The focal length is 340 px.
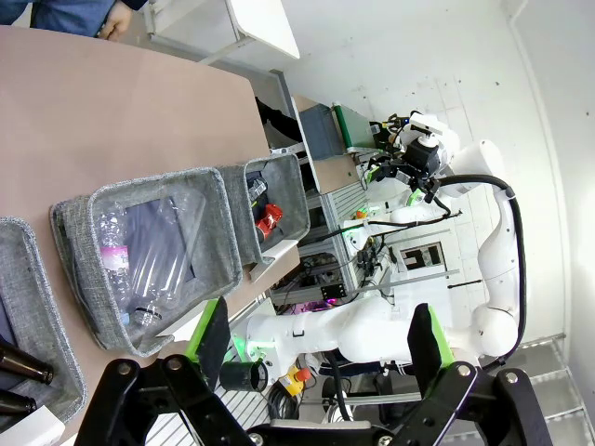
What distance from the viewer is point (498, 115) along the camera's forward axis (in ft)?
8.855

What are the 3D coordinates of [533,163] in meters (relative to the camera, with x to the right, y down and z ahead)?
(2.386, -0.660, 2.663)

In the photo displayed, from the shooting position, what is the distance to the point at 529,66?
2384 mm

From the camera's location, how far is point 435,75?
9.278ft

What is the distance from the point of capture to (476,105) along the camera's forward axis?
9.052 ft

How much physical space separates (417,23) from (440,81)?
2.062 feet

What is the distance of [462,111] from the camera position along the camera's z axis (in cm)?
282.7

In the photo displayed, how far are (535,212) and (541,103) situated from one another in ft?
3.575

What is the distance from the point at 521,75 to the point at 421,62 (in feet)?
3.394

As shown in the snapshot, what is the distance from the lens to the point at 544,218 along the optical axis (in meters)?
2.735

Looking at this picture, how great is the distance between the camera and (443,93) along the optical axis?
285.0cm

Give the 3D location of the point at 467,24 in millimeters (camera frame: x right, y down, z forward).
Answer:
(1737, -2017, 2548)

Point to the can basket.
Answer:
[290, 177]

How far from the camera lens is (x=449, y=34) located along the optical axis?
2.646 metres
